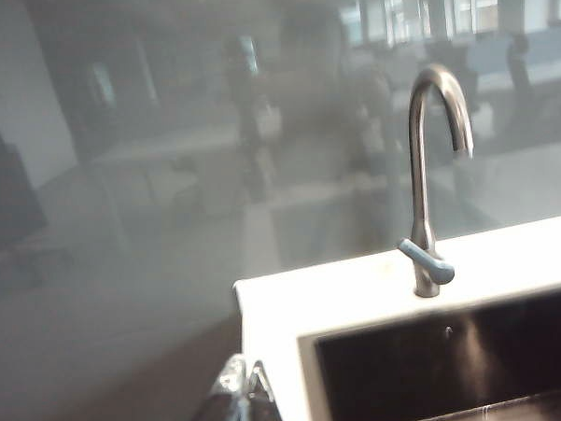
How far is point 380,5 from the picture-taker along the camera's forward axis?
0.679 meters

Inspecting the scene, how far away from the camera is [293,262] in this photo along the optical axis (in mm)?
810

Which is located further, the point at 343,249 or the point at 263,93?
the point at 343,249

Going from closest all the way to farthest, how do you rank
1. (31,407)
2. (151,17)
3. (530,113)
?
(151,17) < (530,113) < (31,407)

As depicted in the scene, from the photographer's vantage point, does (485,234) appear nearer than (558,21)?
No

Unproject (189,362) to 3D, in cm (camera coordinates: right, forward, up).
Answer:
(-18.0, 85.3, -30.3)

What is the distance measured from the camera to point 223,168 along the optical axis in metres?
0.743

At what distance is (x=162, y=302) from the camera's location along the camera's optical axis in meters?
0.811

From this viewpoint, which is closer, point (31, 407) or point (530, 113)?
point (530, 113)

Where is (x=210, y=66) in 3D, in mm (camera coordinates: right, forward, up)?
(-113, 689, 233)

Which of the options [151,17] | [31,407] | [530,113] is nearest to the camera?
[151,17]

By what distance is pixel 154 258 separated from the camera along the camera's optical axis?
2.571 ft

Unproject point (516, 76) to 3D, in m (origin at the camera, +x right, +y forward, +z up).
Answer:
(0.413, 0.734, 0.235)

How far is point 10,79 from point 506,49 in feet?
2.670

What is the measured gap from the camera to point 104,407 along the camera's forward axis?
0.870 meters

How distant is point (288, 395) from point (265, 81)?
48.5cm

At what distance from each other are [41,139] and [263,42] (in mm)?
396

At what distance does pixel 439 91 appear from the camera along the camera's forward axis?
0.528 m

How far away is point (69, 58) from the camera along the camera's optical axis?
26.36 inches

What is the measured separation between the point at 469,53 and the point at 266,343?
1.969 feet

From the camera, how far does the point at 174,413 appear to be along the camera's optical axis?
0.886 metres

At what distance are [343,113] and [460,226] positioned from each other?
0.323 m

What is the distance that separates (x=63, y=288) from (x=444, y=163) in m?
0.735
